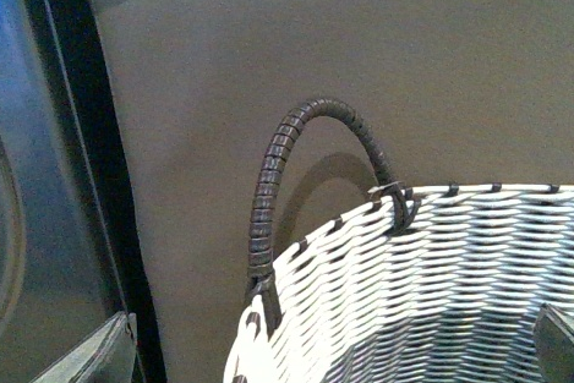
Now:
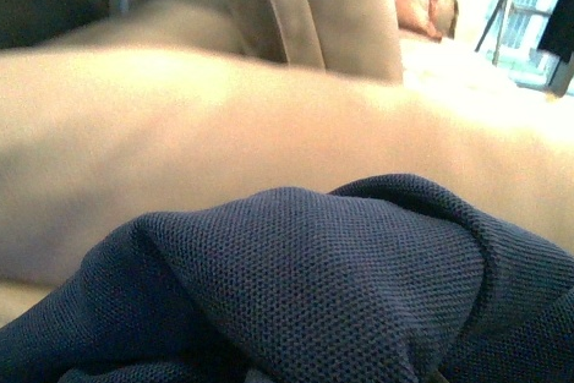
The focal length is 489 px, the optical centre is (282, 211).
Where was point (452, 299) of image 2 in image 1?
on the gripper
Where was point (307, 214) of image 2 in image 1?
moved
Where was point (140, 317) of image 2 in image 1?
moved
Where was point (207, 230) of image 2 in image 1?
moved
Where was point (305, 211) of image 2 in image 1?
moved
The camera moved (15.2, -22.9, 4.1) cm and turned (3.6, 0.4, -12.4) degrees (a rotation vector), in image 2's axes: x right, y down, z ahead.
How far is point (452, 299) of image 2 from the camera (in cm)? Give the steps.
Same point in image 1: it moves with the camera, so can't triangulate
Depth ≈ 7.2 cm
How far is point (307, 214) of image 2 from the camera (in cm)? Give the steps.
Same point in image 1: it moved, so can't triangulate
Depth ≈ 7.4 cm
